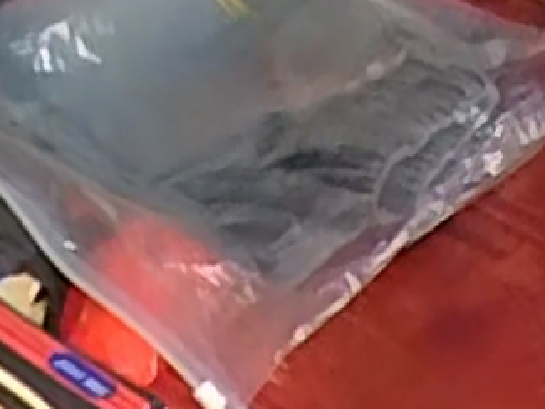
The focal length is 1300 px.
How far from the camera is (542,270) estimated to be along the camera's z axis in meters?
0.65

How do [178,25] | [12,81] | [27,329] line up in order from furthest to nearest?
[178,25]
[12,81]
[27,329]

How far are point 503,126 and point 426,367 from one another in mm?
153

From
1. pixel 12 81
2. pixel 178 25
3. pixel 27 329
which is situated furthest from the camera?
pixel 178 25

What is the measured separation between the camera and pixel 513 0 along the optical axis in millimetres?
837

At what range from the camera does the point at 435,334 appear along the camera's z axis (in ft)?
1.97

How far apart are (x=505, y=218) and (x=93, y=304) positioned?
0.24 meters

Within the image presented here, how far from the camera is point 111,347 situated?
0.55 meters

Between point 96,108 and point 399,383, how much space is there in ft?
0.68

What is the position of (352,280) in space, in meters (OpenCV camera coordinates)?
(0.035, 0.033, 0.568)

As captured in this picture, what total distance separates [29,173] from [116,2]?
15.6 centimetres

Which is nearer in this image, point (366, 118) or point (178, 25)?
point (366, 118)

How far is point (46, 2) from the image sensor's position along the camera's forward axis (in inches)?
26.61

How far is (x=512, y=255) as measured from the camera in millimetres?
652

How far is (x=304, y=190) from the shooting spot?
0.62 m

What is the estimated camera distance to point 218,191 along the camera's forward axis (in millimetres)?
632

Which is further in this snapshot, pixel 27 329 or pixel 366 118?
pixel 366 118

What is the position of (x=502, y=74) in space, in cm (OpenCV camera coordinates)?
(12.3, -6.9, 70.7)

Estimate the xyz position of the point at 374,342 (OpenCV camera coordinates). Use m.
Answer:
(0.047, 0.063, 0.591)

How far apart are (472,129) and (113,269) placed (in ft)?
0.71

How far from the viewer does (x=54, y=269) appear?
0.53 m

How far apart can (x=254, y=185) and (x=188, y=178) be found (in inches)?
1.28
